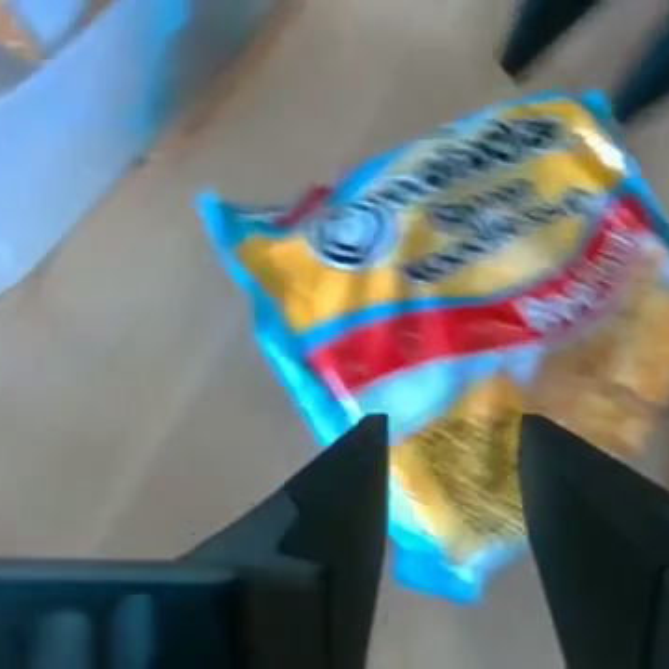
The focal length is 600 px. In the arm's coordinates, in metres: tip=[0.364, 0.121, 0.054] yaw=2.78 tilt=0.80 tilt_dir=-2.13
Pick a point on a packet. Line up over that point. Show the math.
Packet: pixel (478, 279)
Where the gripper would land: (425, 480)
Gap right in the picture ~ 0.013 m
Gap up in the picture ~ 0.051 m
Picture right, in the arm's axes = (cos(yaw), sin(yaw)) = (cos(2.78), sin(2.78)) = (-0.935, 0.354)
Picture up, in the arm's axes = (-sin(yaw), cos(yaw)) = (-0.354, -0.935)
Move = gap right * picture right + gap up * picture up = 0.013 * (-0.935, 0.354) + 0.051 * (-0.354, -0.935) = (-0.030, -0.043) m
New position = tip + move = (0.364, 0.121) + (-0.030, -0.043) = (0.334, 0.078) m
Distance to move = sqrt((-0.030)**2 + (-0.043)**2) = 0.052 m
Lined up before moving (within 0.02 m)? 0.052 >= 0.02, so no
